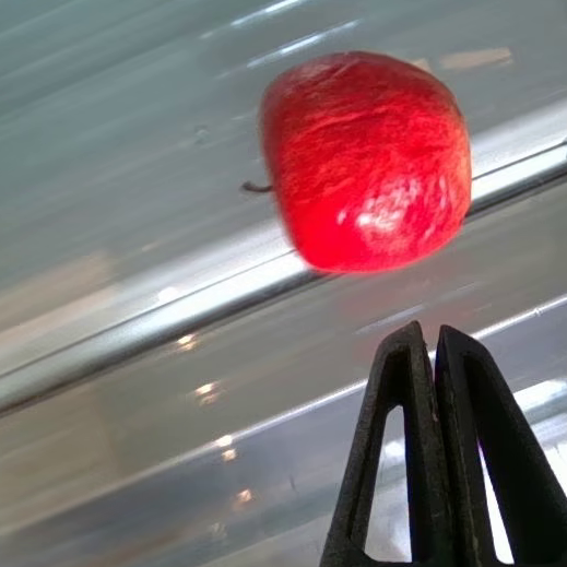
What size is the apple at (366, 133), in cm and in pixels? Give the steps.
True span ≈ 7.5 cm
Edges: (366, 51), (366, 272)
Apparent span = 272 - 51 = 221 px
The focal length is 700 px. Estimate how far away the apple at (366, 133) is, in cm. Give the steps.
Distance = focal length * true span / apparent span = 700 * 7.5 / 221 = 23.8 cm
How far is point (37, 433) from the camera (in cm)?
35.3
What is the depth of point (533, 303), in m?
0.341
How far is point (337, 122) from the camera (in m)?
0.231
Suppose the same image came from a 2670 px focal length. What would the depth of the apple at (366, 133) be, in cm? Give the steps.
Distance = focal length * true span / apparent span = 2670 * 7.5 / 221 = 90.6 cm
